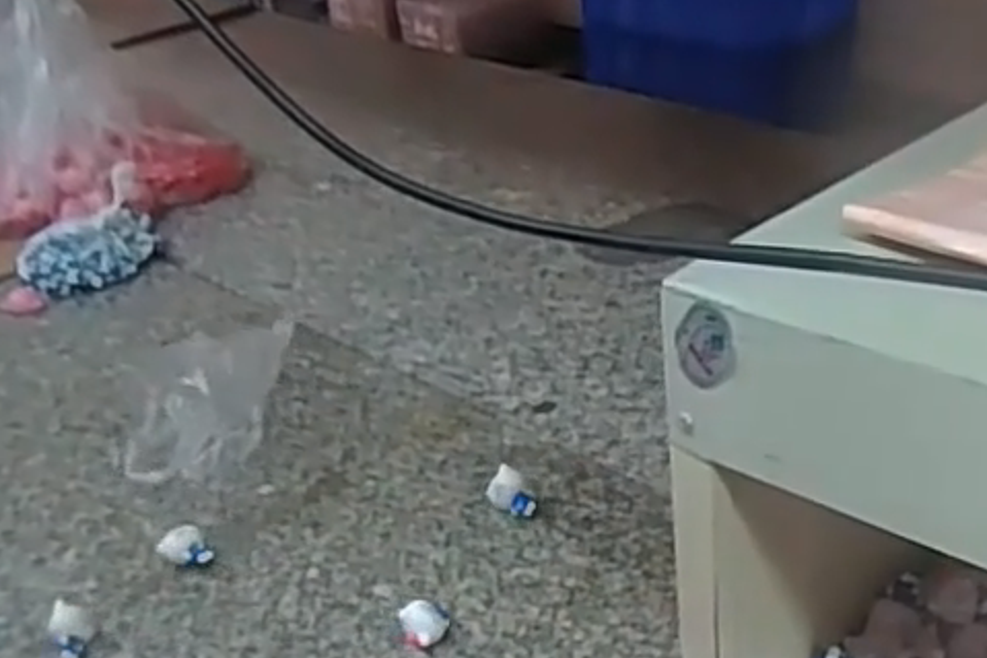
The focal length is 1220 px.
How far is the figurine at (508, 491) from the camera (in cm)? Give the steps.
Edge pixels: (489, 481), (536, 509)
Actual span ≈ 3.6 cm
Span in the image = sqrt((536 - 489)^2 + (509 - 481)^2) = 55 px
Depth = focal length * actual span / span in the image = 1220 * 3.6 / 55 = 79.9 cm
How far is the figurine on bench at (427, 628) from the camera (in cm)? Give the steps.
Edge pixels: (399, 624), (450, 624)
Actual span ≈ 3.0 cm
Span in the image = 450 - 399 = 51 px
Depth = focal length * actual span / span in the image = 1220 * 3.0 / 51 = 71.8 cm
